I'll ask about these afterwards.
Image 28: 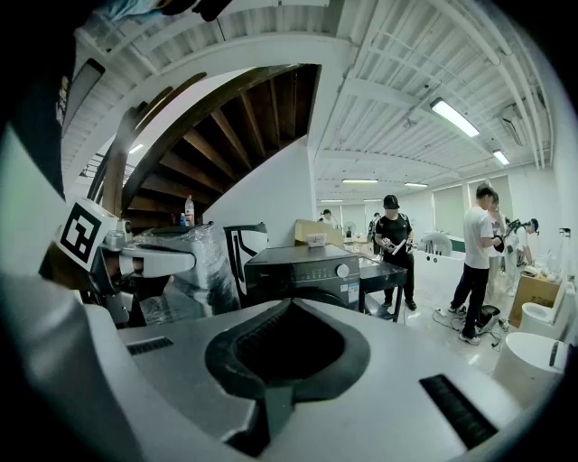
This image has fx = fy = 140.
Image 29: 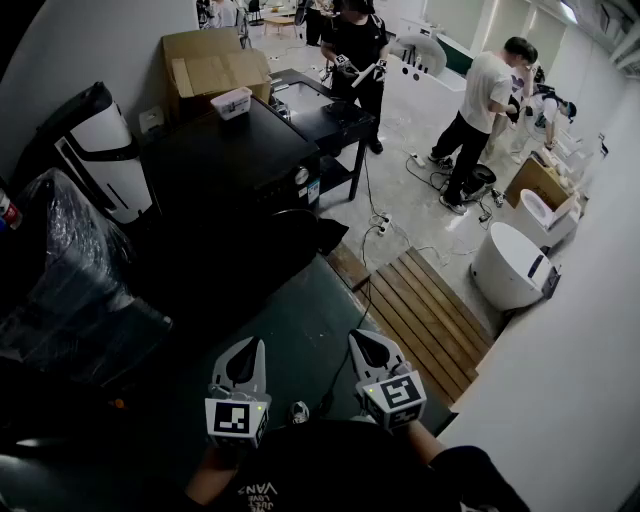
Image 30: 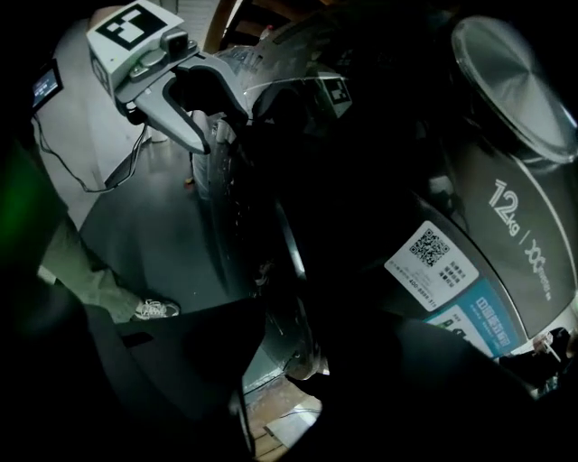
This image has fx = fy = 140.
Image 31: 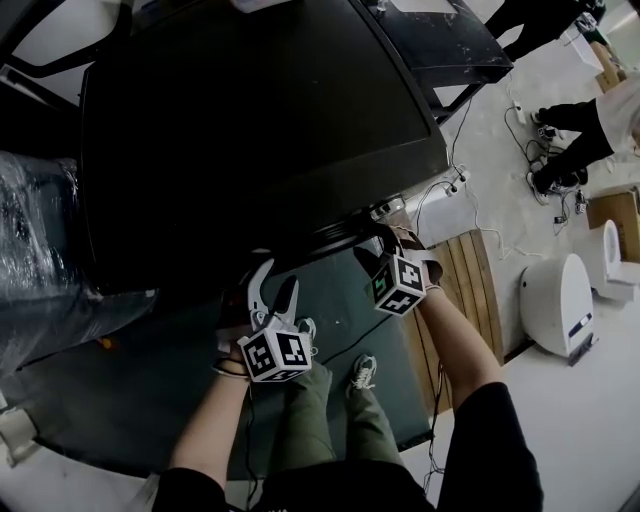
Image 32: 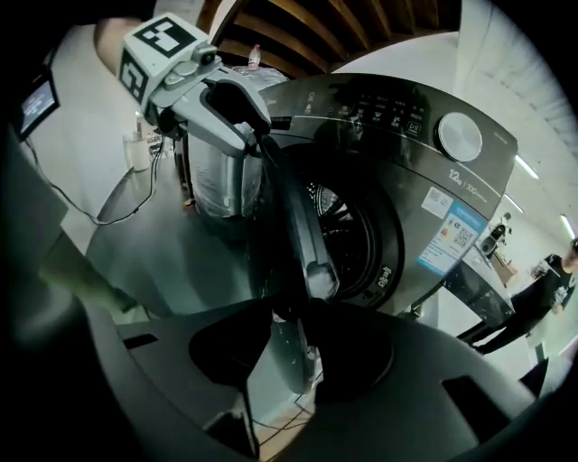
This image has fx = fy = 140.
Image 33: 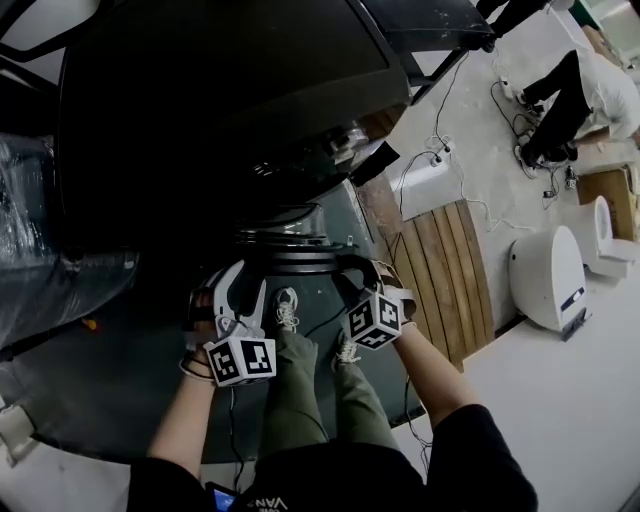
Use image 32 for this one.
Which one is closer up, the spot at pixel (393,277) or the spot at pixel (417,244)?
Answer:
The spot at pixel (417,244).
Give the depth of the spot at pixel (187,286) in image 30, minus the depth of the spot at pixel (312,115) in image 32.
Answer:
0.36 m.
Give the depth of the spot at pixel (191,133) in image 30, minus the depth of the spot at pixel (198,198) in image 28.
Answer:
-1.52 m.
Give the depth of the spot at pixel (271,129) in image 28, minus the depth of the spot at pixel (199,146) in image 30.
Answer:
1.41 m.
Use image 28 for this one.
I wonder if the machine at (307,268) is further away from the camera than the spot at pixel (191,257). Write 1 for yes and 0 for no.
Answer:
1
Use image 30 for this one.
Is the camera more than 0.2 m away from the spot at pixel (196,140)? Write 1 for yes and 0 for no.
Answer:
0
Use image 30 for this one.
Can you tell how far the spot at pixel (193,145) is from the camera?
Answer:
Around 0.10 m.
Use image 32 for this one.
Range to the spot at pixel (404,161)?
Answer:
Around 0.15 m.
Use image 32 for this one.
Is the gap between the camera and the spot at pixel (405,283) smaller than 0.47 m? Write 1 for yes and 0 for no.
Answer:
1
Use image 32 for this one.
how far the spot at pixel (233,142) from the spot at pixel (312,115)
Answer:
Around 0.18 m.
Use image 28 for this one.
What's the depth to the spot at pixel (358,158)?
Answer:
Around 2.87 m.
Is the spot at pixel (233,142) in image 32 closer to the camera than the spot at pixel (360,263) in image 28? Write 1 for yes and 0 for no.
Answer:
1
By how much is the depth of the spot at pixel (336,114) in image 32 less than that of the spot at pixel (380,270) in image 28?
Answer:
0.99 m.
